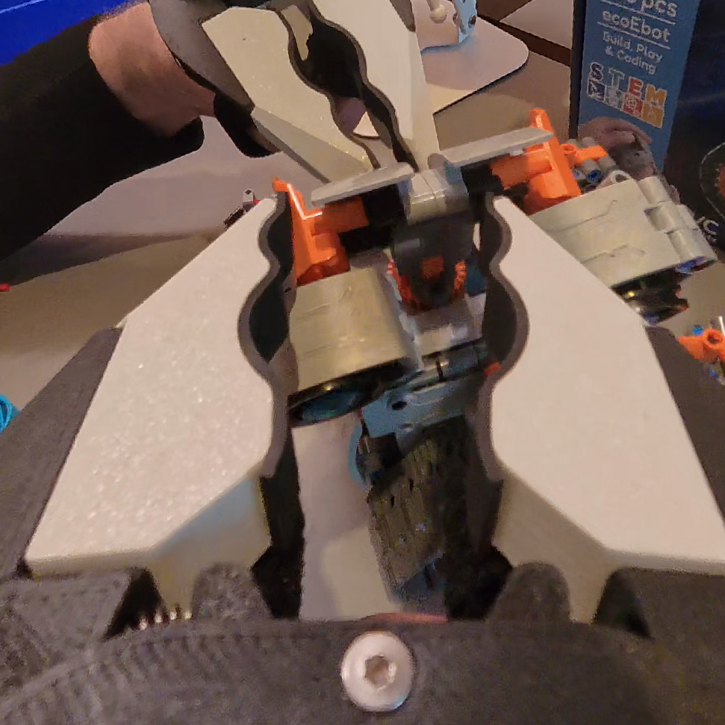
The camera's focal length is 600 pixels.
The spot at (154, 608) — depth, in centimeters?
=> 7.0 cm
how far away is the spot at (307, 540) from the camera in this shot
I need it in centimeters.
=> 29.3 cm
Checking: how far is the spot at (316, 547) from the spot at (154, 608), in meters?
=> 0.228 m
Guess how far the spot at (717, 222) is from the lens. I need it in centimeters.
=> 31.1 cm
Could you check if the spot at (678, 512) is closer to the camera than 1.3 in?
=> no
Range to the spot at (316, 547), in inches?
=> 11.5 in
